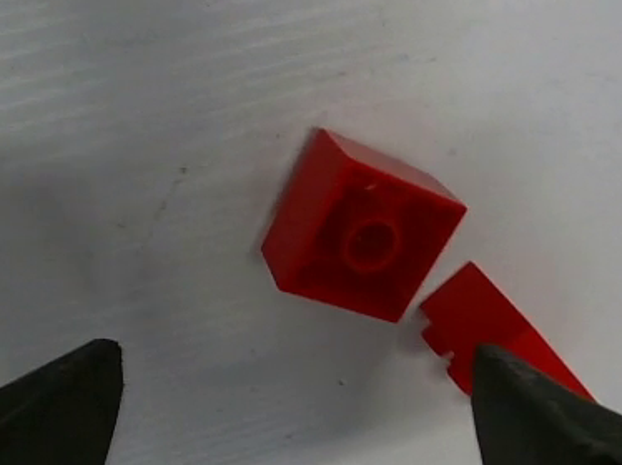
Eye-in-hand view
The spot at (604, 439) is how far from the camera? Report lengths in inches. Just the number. 3.4
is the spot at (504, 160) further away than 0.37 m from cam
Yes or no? no
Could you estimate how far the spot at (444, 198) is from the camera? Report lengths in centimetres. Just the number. 14.0
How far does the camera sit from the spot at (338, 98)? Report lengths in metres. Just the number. 0.146
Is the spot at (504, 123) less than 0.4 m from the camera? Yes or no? yes
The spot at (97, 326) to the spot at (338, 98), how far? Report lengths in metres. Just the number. 0.078
